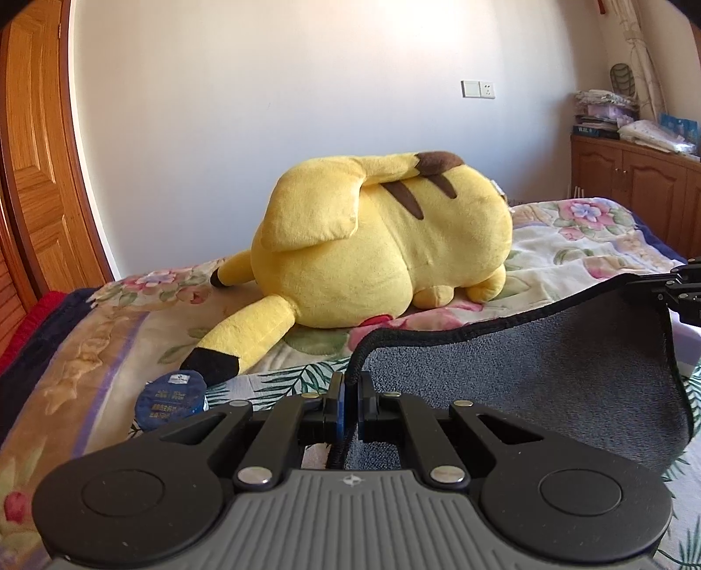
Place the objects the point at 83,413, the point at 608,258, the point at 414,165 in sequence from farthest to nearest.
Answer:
the point at 608,258, the point at 414,165, the point at 83,413

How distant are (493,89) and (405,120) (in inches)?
19.13

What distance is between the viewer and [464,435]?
79 mm

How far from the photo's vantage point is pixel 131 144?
1.103 m

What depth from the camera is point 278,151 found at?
125.6 centimetres

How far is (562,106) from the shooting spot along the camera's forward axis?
1219 millimetres

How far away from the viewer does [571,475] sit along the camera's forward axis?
0.052 meters

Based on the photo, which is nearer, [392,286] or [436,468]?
[436,468]

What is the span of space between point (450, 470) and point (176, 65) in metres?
1.605

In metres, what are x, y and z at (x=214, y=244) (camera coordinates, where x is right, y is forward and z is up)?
(-0.653, 1.413, 0.279)

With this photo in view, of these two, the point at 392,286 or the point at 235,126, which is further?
the point at 235,126

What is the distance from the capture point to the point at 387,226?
416mm

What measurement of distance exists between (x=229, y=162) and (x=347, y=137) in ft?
1.694

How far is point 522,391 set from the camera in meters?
0.179

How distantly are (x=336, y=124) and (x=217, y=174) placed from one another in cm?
55.7

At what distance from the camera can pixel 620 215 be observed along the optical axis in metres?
0.656

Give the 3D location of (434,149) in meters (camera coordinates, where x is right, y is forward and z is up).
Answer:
(0.363, 1.322, 0.694)

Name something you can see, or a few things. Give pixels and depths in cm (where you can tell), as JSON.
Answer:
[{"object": "grey towel", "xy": [526, 377], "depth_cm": 18.3}, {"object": "big yellow plush toy", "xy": [377, 246], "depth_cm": 40.5}, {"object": "blue cup", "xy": [171, 399], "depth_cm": 22.6}, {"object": "wooden cabinet", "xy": [635, 184]}]
